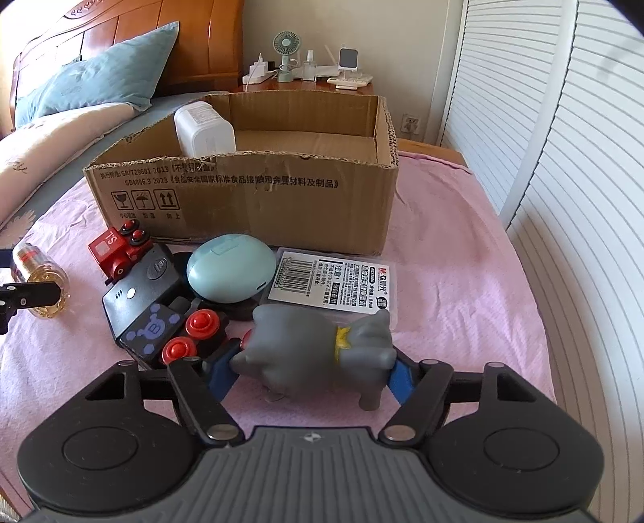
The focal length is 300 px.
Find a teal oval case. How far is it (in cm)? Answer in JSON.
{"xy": [228, 270], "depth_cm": 17.2}
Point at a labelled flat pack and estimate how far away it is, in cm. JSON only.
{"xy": [334, 282], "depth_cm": 19.7}
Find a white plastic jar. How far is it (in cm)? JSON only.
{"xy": [203, 130], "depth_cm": 22.0}
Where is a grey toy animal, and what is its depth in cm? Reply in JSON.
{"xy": [322, 346], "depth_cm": 12.0}
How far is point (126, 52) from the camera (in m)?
0.696
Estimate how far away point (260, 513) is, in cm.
3.5
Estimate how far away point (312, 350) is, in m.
0.118
